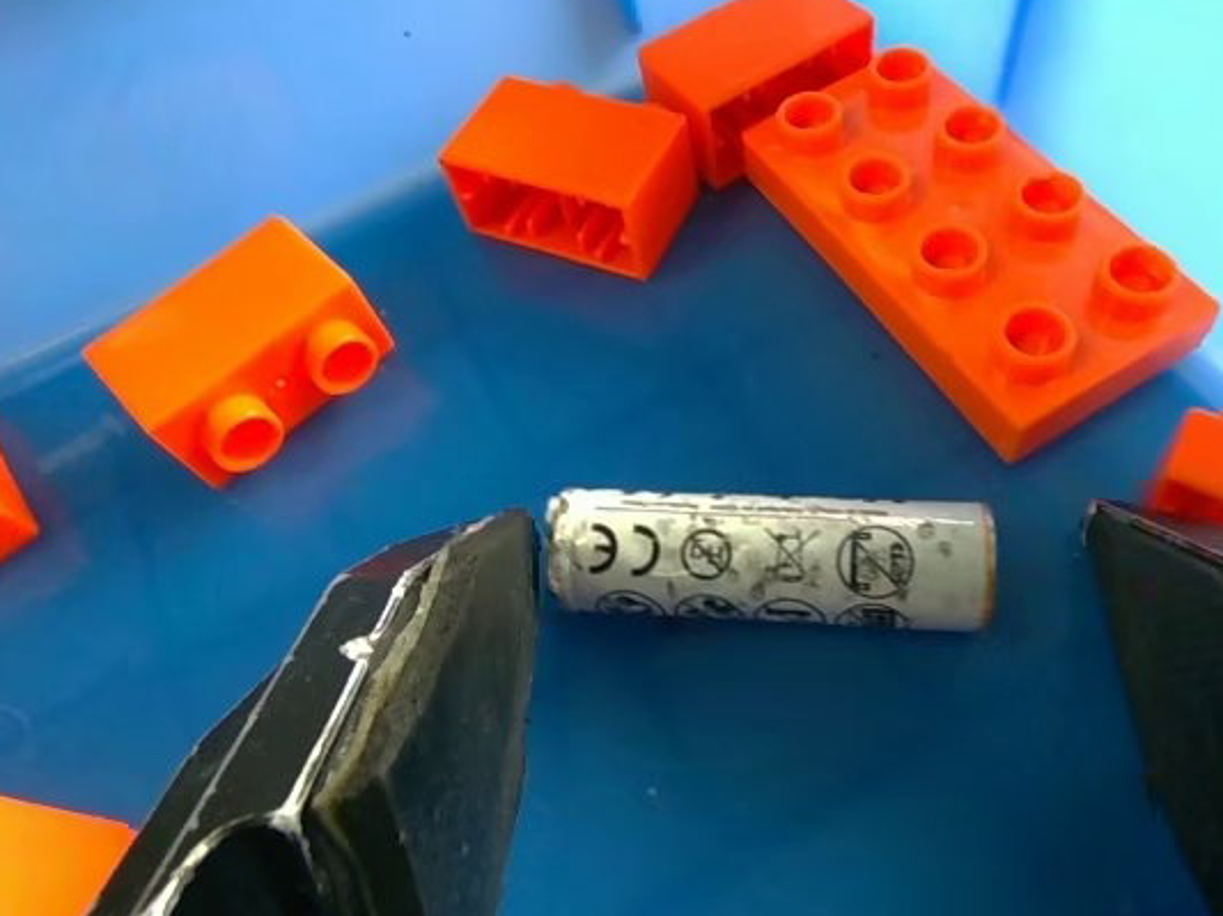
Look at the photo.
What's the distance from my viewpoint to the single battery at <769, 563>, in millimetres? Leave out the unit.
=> 93
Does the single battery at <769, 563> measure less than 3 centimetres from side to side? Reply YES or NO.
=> YES
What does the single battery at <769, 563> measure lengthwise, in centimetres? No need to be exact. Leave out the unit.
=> 5
